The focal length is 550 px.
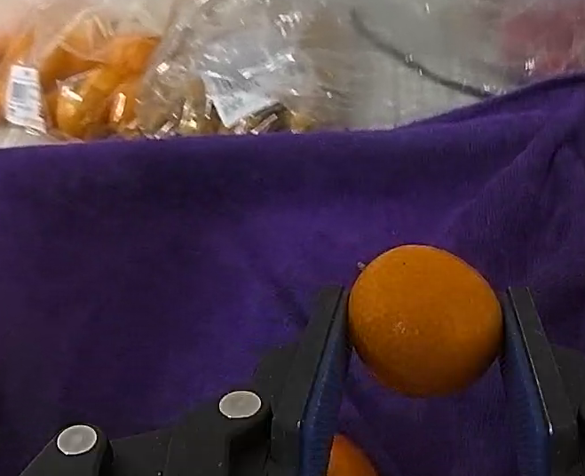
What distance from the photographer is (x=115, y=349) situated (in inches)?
8.35

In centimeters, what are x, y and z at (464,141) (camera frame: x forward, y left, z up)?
(20.1, -6.6, 3.7)

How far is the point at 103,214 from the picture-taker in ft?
0.823

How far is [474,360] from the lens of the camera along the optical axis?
99mm

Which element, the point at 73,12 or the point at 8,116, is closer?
the point at 73,12

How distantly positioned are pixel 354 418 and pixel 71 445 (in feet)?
0.373

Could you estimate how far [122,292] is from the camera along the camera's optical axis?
22.9cm

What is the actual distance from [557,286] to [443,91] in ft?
0.382

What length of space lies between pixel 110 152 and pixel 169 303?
7.5 cm

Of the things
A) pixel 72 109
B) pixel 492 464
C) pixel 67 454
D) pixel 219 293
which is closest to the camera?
pixel 67 454

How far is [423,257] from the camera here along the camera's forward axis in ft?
0.357

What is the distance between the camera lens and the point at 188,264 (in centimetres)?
23.0

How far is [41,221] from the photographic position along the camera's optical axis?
257 millimetres

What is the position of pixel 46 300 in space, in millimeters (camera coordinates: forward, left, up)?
(234, 114, -31)

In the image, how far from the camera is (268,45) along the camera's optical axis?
0.239 m

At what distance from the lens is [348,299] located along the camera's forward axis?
0.372ft

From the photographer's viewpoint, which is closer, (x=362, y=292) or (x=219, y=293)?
(x=362, y=292)

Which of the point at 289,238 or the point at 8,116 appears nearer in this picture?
the point at 289,238

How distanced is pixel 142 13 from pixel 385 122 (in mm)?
158

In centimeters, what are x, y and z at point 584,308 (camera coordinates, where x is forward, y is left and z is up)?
(14.9, -8.7, -2.4)

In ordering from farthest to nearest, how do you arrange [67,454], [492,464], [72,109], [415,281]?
[72,109]
[492,464]
[415,281]
[67,454]

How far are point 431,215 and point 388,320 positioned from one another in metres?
0.114

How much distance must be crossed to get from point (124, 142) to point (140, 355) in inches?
3.74
